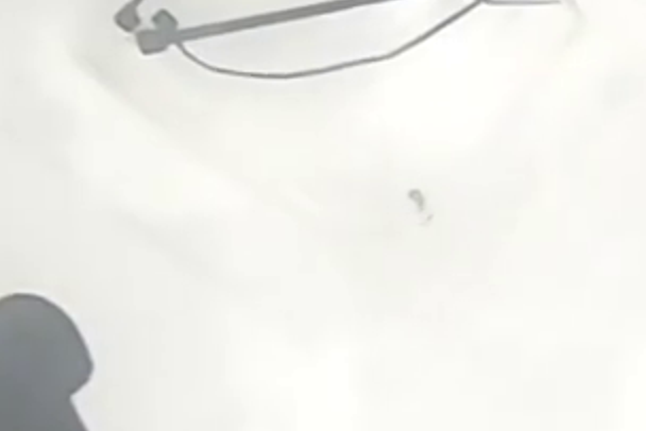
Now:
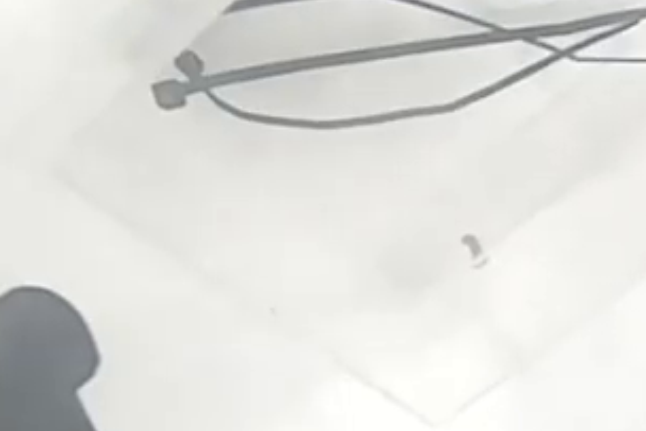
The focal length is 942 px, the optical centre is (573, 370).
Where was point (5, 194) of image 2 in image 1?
out of view
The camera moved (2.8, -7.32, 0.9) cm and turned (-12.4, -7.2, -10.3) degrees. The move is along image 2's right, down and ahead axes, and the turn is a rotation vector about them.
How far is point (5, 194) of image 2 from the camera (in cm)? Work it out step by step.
Same point in image 1: out of view, so can't triangulate
Depth by eye ≈ 19.5 cm
